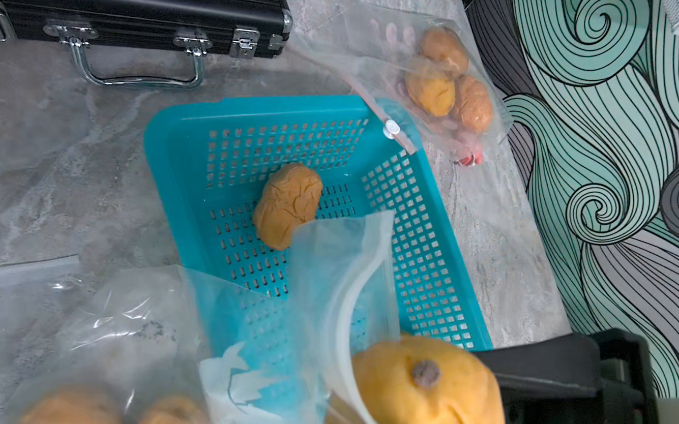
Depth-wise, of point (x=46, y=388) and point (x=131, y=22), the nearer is point (x=46, y=388).
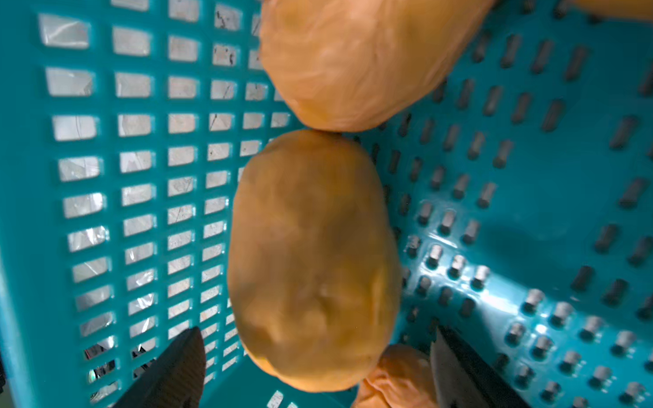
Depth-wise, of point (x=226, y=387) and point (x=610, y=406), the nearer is point (x=610, y=406).
